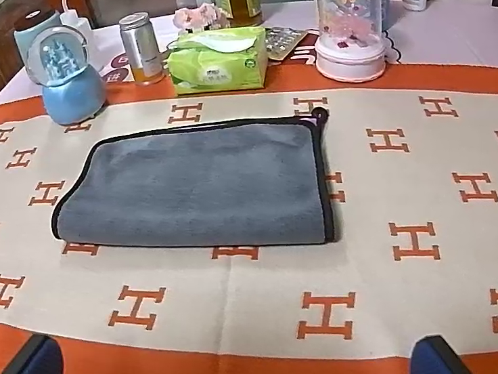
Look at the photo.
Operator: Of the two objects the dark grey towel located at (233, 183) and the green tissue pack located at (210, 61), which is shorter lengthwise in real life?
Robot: the green tissue pack
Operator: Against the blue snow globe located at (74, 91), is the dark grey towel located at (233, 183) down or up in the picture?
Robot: down
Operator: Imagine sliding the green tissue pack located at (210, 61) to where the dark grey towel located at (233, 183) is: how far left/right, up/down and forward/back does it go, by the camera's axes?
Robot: 3.4 centimeters right, 18.3 centimeters down, 10.8 centimeters back
